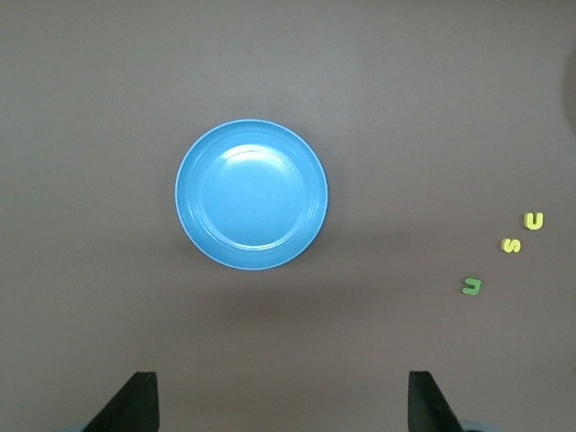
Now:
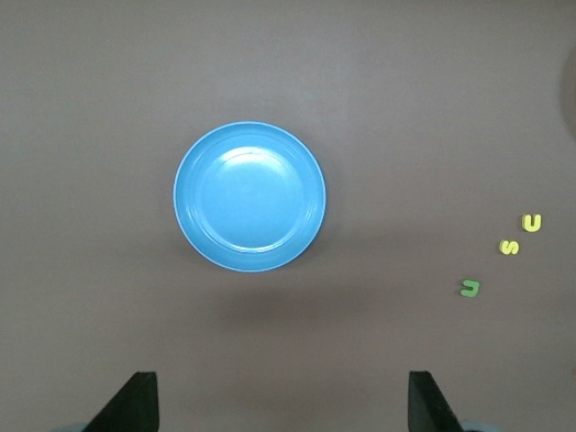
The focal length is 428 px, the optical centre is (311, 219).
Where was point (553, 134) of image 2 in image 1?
[555, 132]
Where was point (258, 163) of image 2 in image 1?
[260, 160]
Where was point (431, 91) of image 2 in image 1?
[433, 89]
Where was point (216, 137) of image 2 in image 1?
[217, 135]
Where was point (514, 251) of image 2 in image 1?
[517, 249]
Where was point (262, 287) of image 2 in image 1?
[263, 285]
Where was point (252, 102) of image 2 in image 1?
[253, 100]
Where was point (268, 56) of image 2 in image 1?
[270, 53]
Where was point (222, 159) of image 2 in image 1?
[224, 157]
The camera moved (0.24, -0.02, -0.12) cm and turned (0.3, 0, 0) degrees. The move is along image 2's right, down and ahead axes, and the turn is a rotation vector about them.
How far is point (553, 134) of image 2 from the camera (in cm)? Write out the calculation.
Match in image 1: (555, 132)
Lens distortion: small
Without the rotation = (555, 132) rotated by (-0.3, 0, 0) degrees = (555, 134)
Shift in x = 555 - 553 = 2 px, too small to triangulate
Depth ~ 58.9 cm
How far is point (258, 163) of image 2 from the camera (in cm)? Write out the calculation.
Match in image 1: (260, 160)
Lens distortion: small
Without the rotation = (260, 160) rotated by (-0.3, 0, 0) degrees = (260, 162)
Shift in x = 260 - 258 = 2 px, too small to triangulate
Depth ~ 56.9 cm
